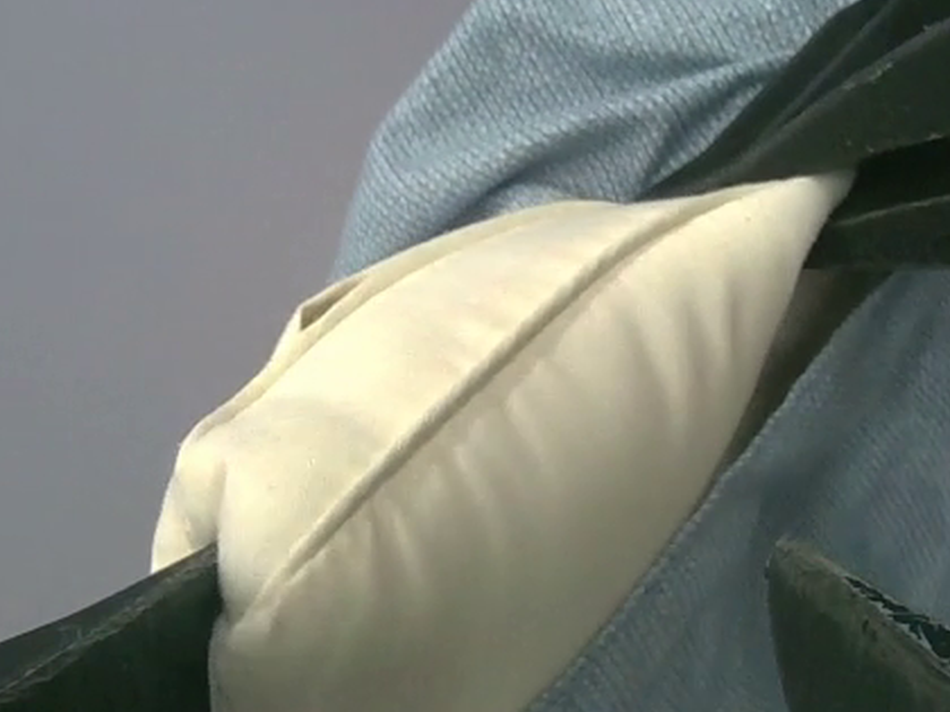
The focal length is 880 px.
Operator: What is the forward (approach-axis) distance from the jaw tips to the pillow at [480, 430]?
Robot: 0.5 inches in the pointing direction.
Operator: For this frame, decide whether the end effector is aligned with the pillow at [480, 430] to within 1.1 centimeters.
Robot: nope
